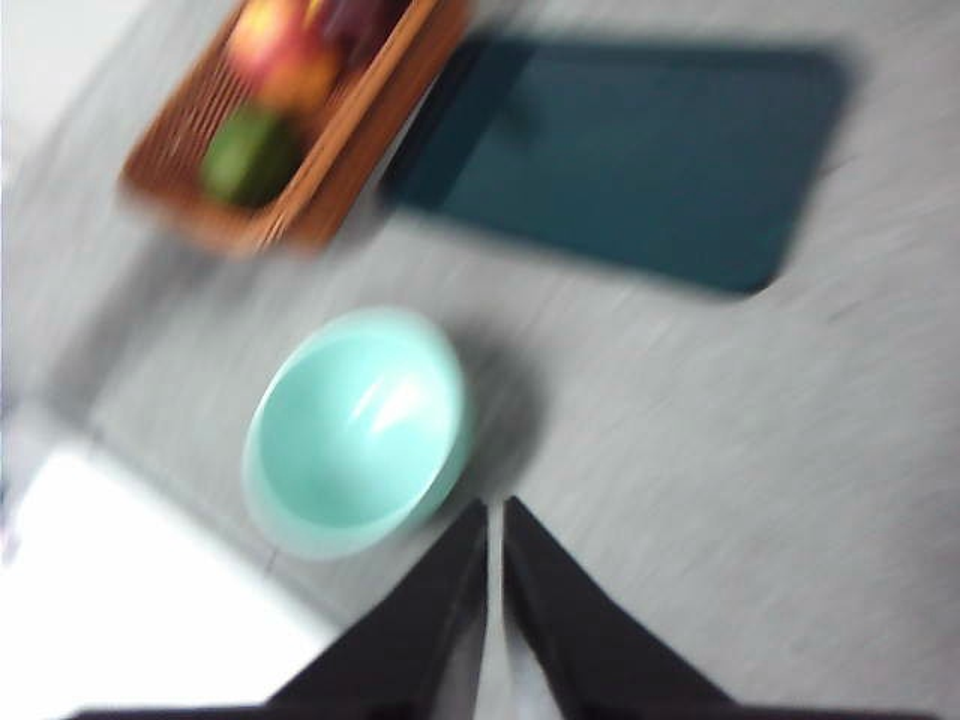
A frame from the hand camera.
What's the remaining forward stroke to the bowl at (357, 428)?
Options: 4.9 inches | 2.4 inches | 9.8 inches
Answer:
9.8 inches
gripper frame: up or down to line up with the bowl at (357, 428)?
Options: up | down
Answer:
down
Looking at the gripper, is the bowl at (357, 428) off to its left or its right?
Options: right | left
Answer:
left
